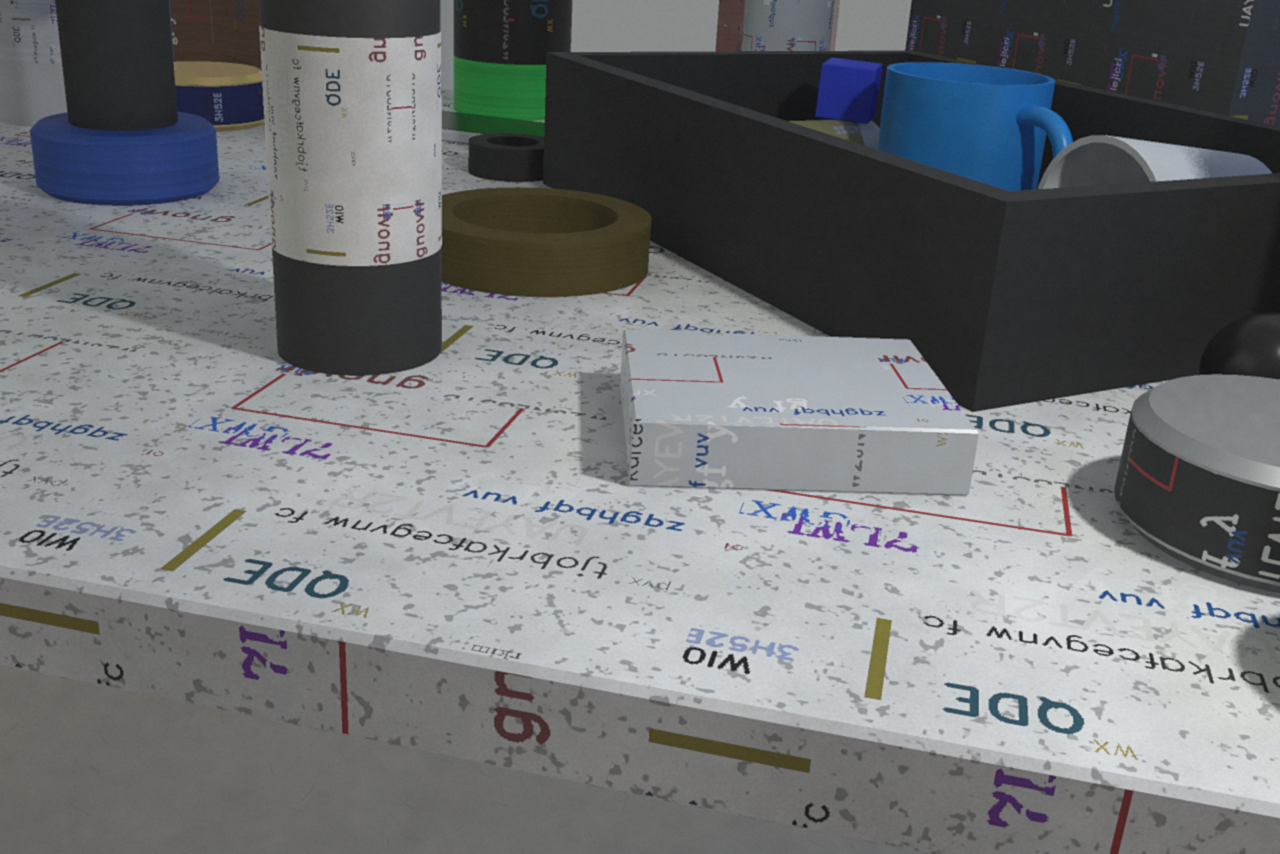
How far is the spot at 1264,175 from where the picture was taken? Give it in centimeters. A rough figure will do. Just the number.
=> 50
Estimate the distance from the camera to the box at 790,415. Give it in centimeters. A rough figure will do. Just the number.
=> 39
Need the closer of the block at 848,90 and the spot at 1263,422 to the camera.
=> spot at 1263,422
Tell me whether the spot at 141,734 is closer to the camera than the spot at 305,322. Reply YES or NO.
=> NO
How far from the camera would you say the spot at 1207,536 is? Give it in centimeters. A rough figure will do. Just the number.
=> 35
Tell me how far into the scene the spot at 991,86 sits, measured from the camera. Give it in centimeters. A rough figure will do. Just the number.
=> 66
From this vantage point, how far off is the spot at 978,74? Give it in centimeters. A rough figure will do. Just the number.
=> 73
